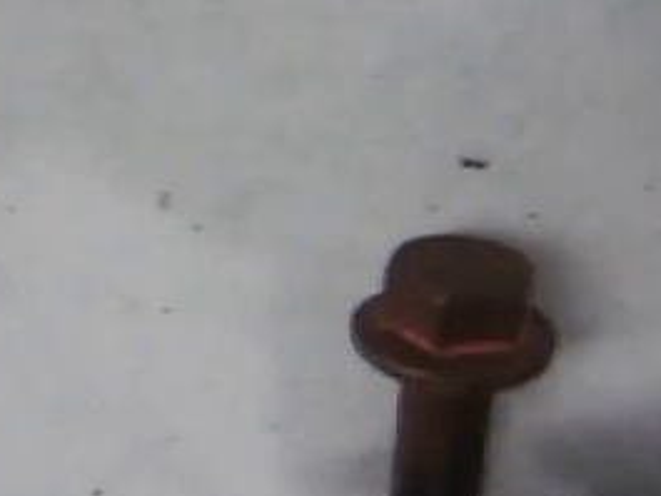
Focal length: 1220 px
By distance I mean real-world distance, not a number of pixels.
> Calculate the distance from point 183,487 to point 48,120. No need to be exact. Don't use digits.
two inches
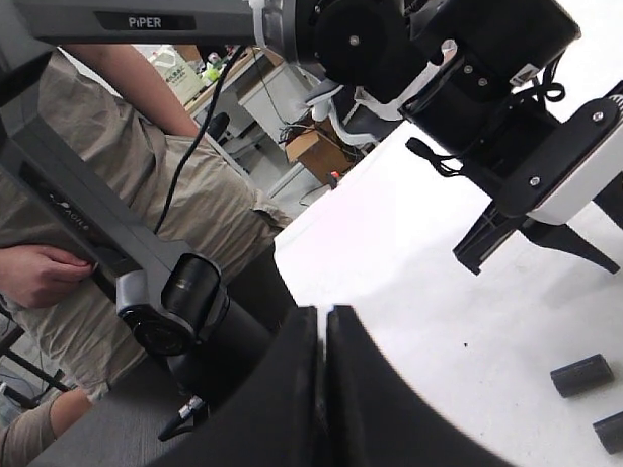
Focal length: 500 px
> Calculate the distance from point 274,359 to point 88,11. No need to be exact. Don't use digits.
thirteen inches
